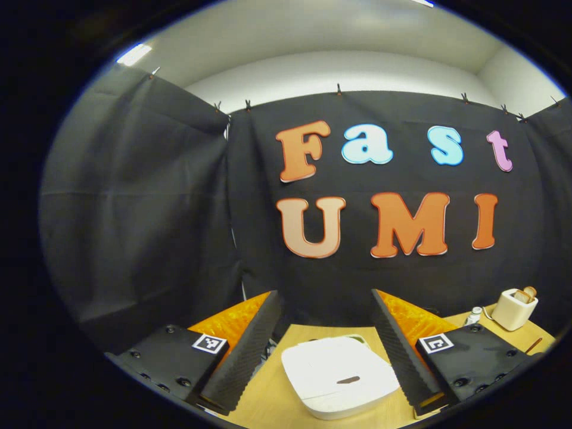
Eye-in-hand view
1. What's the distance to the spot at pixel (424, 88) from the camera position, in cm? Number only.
62.0
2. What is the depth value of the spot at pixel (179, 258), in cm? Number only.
66.7
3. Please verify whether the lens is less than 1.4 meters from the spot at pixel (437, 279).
yes
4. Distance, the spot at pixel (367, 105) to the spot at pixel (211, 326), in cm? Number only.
100.3
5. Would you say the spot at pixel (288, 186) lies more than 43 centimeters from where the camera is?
yes
